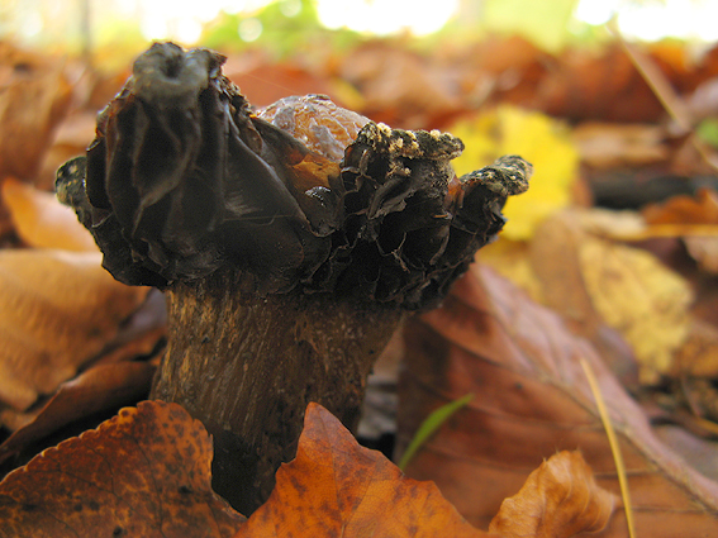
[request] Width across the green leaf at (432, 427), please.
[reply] 0.1 inches.
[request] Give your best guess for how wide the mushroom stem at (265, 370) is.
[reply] 1.4 inches.
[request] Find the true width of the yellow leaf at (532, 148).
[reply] 1.5 inches.
